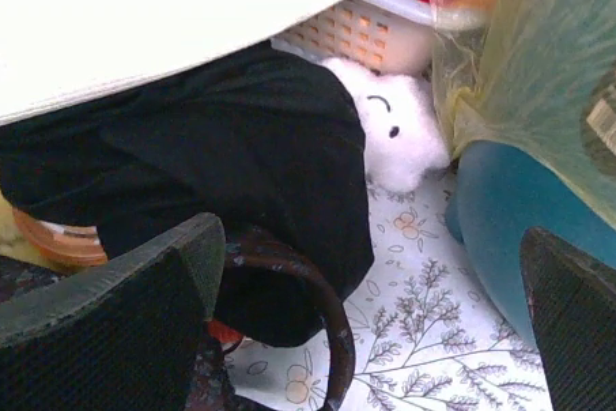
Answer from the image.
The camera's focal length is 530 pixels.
1. What direction, left or right, puts the gripper in line with the small white plush @ 397,121?
right
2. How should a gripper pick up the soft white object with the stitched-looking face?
Close on it gently so that its soft body isn't squashed or torn.
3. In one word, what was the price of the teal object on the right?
Unknown
4. The curved brown strap @ 337,339 sideways from the fingers: how far?
1.2 centimetres left
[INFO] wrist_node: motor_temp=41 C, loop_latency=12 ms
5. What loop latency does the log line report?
The log line reports a loop latency of 12 ms.
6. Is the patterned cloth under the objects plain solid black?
No, it is a pale cloth printed with leafy branches and orange fruit.
